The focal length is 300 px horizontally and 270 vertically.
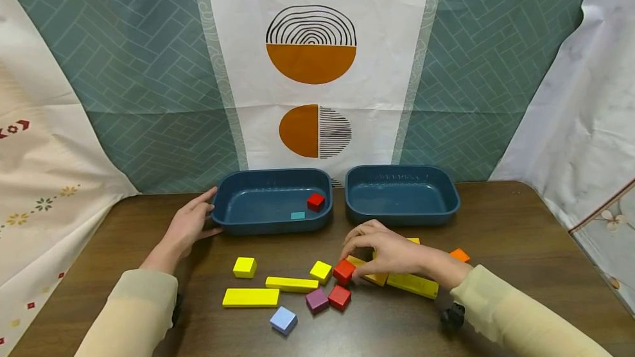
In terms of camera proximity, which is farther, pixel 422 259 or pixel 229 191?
pixel 229 191

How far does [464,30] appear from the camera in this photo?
1.562 feet

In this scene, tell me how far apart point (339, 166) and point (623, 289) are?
1.956 ft

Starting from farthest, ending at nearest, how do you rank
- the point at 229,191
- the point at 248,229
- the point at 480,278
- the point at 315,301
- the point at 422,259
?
the point at 229,191 > the point at 248,229 > the point at 315,301 > the point at 422,259 > the point at 480,278

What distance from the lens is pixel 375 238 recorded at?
50.2cm

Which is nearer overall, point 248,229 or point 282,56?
point 282,56

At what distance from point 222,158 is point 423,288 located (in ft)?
1.670

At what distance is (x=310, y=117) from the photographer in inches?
24.52

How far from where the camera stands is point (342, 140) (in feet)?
2.166

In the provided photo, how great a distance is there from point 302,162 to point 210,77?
272 mm

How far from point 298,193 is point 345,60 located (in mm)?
354

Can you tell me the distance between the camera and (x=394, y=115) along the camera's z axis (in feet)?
2.012

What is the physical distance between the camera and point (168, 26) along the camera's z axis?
1.565ft

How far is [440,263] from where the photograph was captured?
44.1cm

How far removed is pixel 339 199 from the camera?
727 millimetres

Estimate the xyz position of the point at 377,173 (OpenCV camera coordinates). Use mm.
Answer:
(145, -14, 722)

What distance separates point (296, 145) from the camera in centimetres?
67.2

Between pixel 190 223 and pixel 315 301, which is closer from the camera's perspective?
pixel 315 301

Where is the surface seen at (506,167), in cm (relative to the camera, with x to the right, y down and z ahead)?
(46.9, -3.1, 70.0)

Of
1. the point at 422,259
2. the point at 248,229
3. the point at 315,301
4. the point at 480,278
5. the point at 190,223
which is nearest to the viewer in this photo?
the point at 480,278

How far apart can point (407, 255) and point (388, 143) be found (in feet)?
0.982

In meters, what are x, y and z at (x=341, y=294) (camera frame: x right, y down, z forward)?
(0.041, 0.217, 0.520)

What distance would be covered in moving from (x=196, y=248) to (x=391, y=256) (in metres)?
0.389
